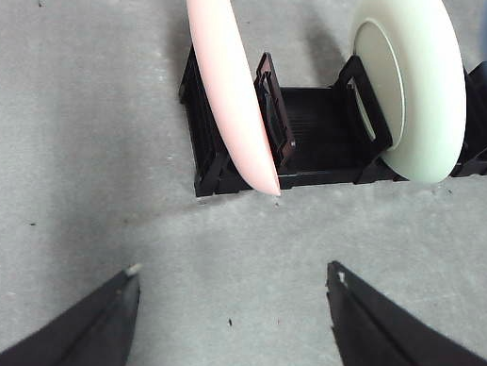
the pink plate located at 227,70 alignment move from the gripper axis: left 0.2 inches, then up 1.5 inches
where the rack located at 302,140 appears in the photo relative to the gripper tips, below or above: above
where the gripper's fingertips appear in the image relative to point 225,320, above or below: above
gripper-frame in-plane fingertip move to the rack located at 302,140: right 2.8 inches, then down 2.1 inches
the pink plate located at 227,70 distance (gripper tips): 6.9 inches
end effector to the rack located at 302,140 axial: 13.1 inches
